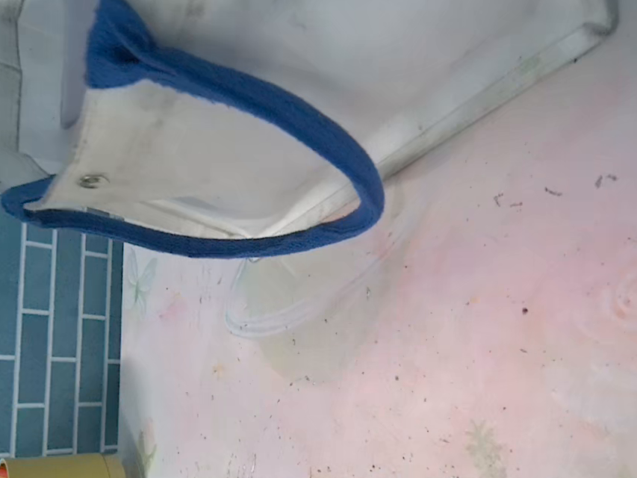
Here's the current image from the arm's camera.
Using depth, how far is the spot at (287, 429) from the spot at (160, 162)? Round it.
26 centimetres

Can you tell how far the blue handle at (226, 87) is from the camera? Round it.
19 centimetres

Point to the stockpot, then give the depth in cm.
no stockpot in view

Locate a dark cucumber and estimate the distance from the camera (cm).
no dark cucumber visible

